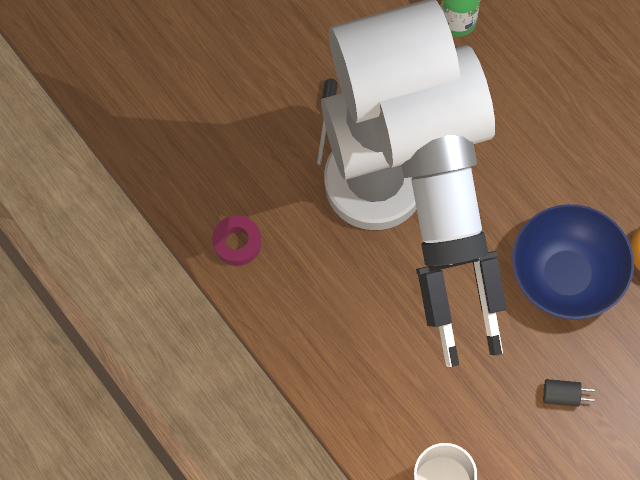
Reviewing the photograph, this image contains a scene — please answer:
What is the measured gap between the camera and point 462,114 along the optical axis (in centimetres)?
153.0

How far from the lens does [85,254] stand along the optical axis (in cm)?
280.9

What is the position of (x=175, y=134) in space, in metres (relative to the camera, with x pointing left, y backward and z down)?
(0.199, -2.046, -0.145)

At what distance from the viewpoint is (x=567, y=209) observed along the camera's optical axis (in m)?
1.946

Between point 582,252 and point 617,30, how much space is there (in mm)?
338

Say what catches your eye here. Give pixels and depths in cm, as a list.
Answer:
- plug (564,393): 188.3 cm
- bowl (573,261): 196.6 cm

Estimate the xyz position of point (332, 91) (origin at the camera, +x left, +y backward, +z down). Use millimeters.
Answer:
(-17, -2043, -204)

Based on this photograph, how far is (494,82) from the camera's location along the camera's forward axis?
206.1cm

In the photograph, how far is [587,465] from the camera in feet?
6.165

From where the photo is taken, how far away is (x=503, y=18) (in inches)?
82.44

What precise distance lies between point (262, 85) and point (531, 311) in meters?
0.487

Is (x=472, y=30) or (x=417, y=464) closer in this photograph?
(x=417, y=464)

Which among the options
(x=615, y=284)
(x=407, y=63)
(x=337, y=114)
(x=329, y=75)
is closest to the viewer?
(x=407, y=63)

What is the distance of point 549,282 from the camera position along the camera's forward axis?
1.957 meters

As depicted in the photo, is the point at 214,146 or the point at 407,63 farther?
the point at 214,146

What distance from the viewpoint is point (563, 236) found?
1.972 metres

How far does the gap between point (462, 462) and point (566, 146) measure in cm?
46.6

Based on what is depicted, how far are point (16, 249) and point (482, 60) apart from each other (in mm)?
695
